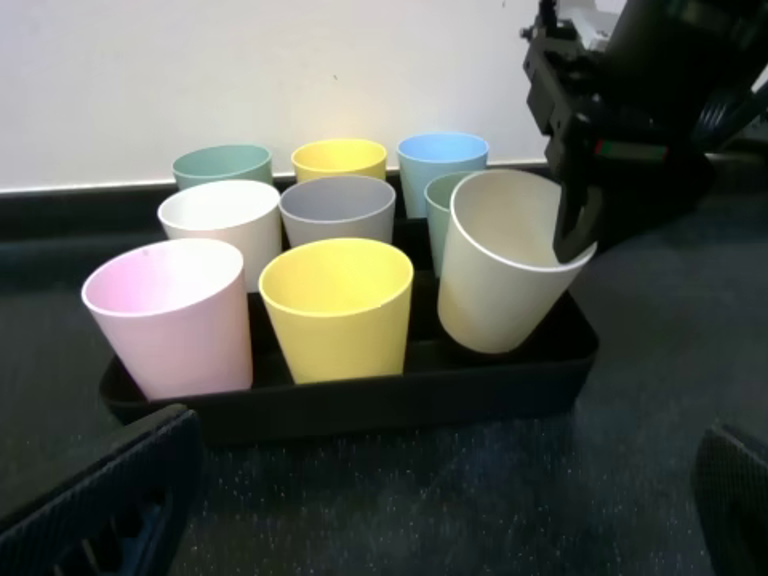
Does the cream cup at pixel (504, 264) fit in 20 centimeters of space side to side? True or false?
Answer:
true
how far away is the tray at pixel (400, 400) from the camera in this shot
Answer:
26.9 centimeters
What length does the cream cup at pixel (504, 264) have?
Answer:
10.0 centimeters
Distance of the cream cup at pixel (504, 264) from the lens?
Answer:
24.1 centimeters
